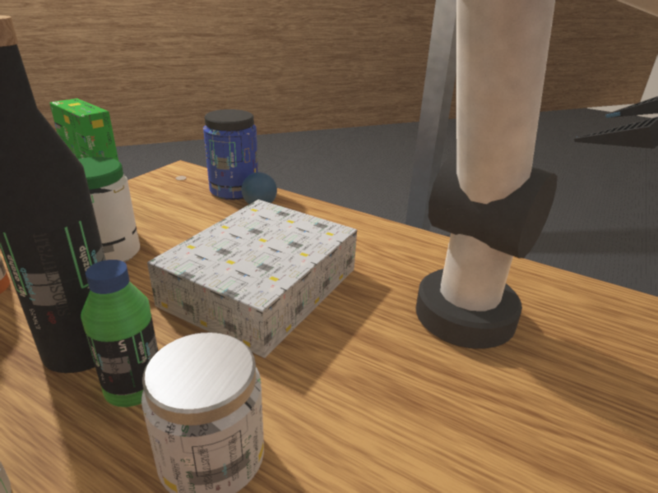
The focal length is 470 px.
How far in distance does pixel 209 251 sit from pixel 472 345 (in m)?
0.30

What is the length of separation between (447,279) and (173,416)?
1.027ft

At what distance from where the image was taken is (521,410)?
1.408 ft

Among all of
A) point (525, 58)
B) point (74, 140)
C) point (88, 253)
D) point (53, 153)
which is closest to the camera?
point (525, 58)

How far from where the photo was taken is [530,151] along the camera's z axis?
39.8cm

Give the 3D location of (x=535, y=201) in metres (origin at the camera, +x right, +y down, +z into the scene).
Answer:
(0.180, -0.039, 0.413)

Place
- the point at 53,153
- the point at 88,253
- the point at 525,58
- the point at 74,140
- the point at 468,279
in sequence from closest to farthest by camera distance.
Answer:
the point at 525,58, the point at 53,153, the point at 88,253, the point at 468,279, the point at 74,140

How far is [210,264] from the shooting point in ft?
1.66

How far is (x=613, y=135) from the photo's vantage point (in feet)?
2.06

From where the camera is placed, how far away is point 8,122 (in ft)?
1.14

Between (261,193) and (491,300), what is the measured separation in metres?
0.39

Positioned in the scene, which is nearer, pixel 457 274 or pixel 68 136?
pixel 457 274

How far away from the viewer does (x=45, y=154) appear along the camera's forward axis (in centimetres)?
36.1

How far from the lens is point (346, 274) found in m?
0.60

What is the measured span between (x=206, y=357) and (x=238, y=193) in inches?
18.84

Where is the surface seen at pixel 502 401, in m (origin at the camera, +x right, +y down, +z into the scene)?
(0.161, 0.144, 0.438)

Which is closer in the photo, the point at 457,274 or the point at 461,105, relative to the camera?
the point at 461,105

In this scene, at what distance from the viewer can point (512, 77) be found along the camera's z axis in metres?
0.34

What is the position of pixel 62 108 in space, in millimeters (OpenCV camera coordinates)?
(-346, -180, 612)

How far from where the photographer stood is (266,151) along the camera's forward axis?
2.82 metres

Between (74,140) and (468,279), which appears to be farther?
(74,140)

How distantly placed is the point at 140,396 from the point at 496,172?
365mm

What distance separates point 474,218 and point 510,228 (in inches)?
1.32
